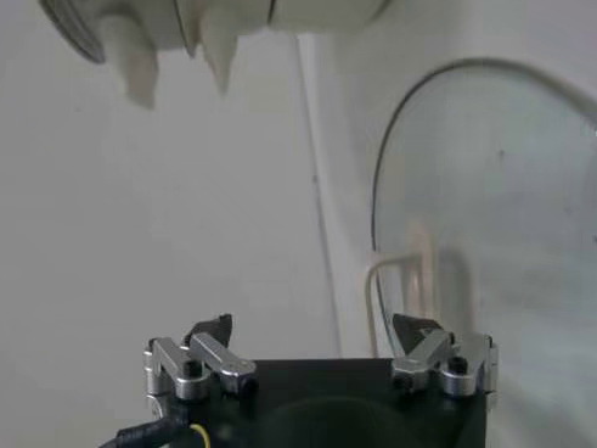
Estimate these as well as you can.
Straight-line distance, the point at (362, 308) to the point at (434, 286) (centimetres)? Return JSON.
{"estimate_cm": 19.1}
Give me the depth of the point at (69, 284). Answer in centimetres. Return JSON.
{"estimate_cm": 56.1}
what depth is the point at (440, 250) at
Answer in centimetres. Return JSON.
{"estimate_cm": 27.3}
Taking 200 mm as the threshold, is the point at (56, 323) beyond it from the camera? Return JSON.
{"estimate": true}
